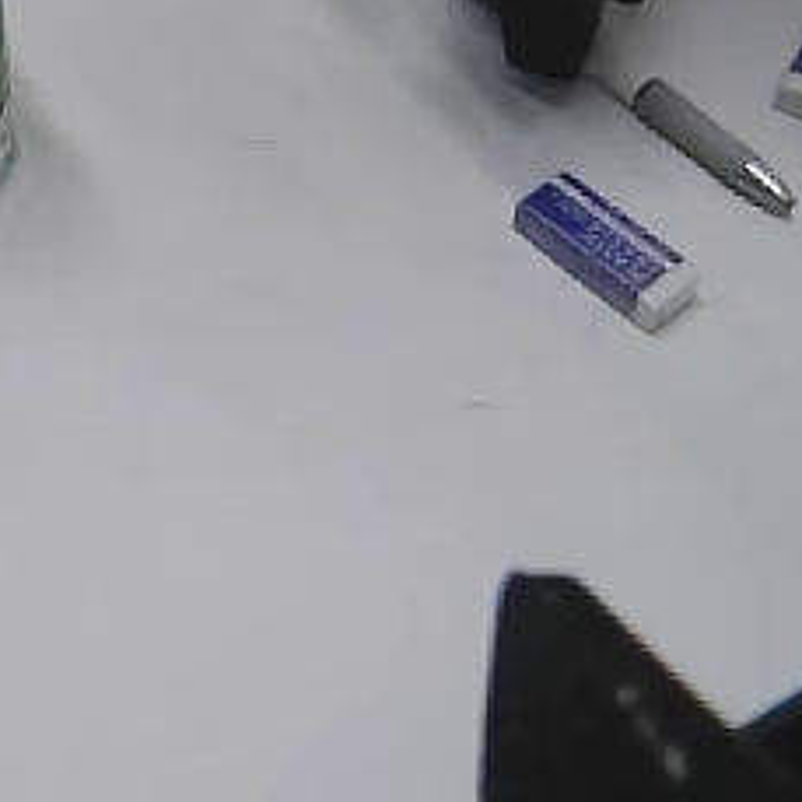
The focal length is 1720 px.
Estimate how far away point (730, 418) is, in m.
0.438
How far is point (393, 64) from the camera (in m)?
0.523
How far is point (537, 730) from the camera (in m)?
0.104
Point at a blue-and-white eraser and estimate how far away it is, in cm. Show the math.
Position in the image: (565, 218)
Edge pixels: (534, 192), (682, 309)
Size in the image = sqrt((682 - 534)**2 + (309 - 192)**2) = 189 px
Physical size ~ 5.0 cm
Depth = focal length * physical size / size in the image = 1720 * 5.0 / 189 = 45.5 cm
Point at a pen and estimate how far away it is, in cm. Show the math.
Position in the image: (649, 103)
Edge pixels: (637, 87), (789, 211)
Size in the image = sqrt((789 - 637)**2 + (211 - 87)**2) = 196 px
Physical size ~ 5.6 cm
Depth = focal length * physical size / size in the image = 1720 * 5.6 / 196 = 49.1 cm
